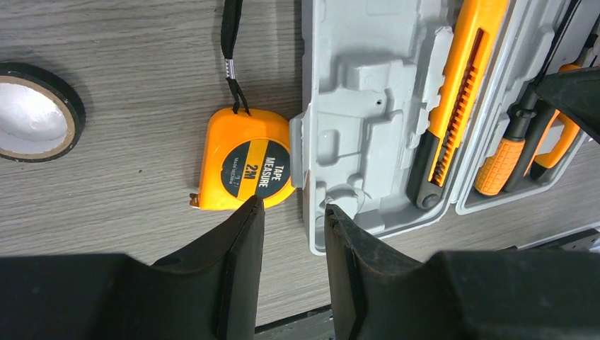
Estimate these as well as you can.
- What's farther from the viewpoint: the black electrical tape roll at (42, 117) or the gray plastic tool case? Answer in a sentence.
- Looking at the black electrical tape roll at (42, 117) and the gray plastic tool case, the one further back is the gray plastic tool case.
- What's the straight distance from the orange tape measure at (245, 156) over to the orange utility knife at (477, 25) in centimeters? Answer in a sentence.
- The vector from the orange tape measure at (245, 156) to the orange utility knife at (477, 25) has a length of 15 centimeters.
